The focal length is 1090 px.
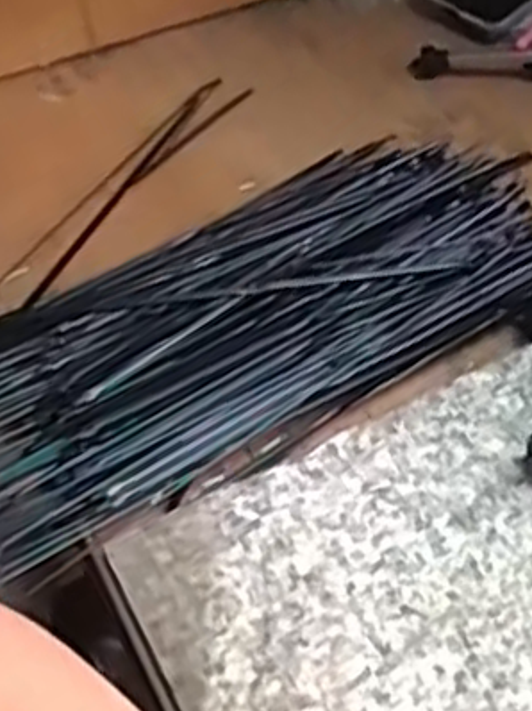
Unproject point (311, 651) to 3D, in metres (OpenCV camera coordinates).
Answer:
(0.016, 0.103, 0.403)

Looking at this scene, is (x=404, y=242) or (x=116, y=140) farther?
(x=116, y=140)

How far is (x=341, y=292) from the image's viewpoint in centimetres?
50.7

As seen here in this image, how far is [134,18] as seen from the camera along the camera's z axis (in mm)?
736

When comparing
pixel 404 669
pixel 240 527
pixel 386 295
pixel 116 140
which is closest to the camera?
pixel 404 669

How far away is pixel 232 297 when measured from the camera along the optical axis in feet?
1.650

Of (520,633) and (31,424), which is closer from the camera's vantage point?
(520,633)

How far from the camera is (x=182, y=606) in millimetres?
417

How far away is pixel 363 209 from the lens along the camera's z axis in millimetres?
544

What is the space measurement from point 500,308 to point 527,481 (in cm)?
9.3

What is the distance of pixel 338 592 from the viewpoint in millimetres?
419

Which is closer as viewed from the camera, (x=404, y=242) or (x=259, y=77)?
(x=404, y=242)

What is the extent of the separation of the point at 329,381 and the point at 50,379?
12.4 centimetres

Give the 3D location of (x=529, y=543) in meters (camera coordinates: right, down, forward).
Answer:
(0.101, 0.071, 0.429)

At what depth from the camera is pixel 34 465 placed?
0.455 m

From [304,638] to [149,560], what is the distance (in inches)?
2.67

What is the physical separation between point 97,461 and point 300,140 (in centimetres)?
27.3

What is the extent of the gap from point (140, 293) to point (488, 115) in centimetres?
26.9

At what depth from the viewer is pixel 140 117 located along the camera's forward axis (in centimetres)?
66.3

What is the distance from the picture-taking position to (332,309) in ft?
1.649

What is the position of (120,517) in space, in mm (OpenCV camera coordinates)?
(-58, 64, 451)

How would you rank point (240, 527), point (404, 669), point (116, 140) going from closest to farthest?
point (404, 669) → point (240, 527) → point (116, 140)

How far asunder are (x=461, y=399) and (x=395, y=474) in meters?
0.050
